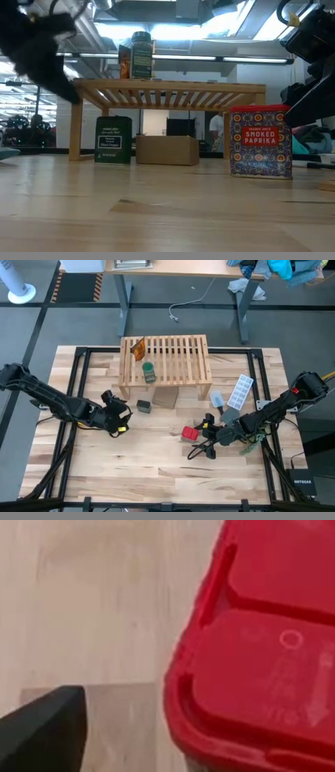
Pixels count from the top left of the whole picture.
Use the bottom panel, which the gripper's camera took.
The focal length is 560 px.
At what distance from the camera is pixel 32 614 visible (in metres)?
0.203

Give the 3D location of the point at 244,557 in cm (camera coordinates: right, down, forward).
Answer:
(1.3, -1.5, 9.4)

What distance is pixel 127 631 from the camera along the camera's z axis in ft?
0.636

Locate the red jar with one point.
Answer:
[328, 684]

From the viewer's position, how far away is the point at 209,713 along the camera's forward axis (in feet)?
0.263

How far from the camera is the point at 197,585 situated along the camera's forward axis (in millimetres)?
202

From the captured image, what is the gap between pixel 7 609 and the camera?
20.6 centimetres

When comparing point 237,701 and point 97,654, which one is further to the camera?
point 97,654

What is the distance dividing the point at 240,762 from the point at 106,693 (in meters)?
0.106

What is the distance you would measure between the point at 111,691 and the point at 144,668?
0.042 feet

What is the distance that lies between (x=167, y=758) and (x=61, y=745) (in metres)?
0.079

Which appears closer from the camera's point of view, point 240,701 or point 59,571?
point 240,701

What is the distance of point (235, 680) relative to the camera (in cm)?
8.2

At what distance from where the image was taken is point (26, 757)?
3.12 inches

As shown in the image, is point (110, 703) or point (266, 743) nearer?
point (266, 743)

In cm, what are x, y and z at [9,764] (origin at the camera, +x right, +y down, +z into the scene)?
(-2.0, 1.5, 7.4)

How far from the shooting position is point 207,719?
0.081 m
